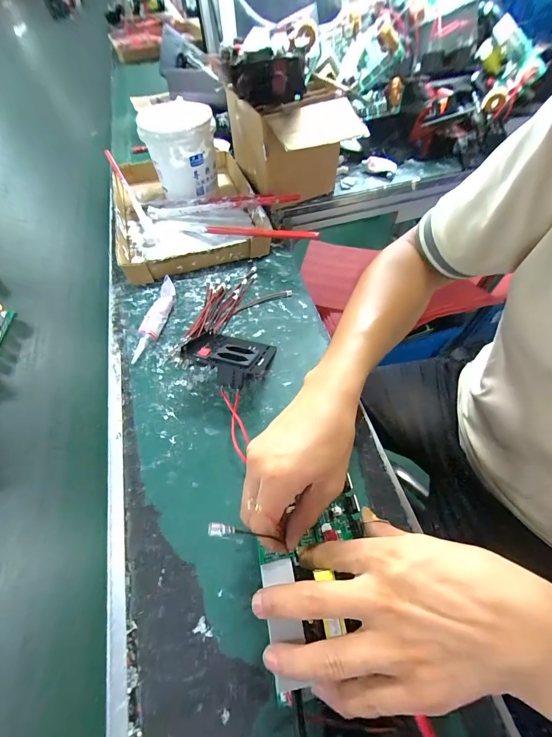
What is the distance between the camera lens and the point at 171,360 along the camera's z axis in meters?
0.385

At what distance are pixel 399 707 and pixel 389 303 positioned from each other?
0.971 feet

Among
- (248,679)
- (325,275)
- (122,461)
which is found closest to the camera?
(248,679)

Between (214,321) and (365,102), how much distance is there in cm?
55.0

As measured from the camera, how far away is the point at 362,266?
1.077 metres

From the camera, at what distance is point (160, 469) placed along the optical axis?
31.7 cm

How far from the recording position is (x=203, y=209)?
0.530 meters

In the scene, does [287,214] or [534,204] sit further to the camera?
[287,214]

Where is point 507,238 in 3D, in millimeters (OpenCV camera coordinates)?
(202, -114, 263)

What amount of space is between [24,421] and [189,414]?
0.872 feet

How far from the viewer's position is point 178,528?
288 millimetres

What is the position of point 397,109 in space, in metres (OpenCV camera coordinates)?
(0.234, -0.498, 0.581)

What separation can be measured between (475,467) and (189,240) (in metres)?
0.573

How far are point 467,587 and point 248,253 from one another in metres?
0.459

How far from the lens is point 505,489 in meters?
0.369

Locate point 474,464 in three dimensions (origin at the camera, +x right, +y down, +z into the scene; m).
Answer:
(0.278, 0.134, 0.423)

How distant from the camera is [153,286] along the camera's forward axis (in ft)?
1.508

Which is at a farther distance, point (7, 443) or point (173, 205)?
point (173, 205)

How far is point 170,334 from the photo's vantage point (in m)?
0.412

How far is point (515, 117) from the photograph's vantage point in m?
0.554

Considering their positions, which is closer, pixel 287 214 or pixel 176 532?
pixel 176 532

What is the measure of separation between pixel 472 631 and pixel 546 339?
23.5cm

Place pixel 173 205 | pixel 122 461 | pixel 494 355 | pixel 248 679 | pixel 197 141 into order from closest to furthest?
pixel 248 679
pixel 122 461
pixel 494 355
pixel 197 141
pixel 173 205
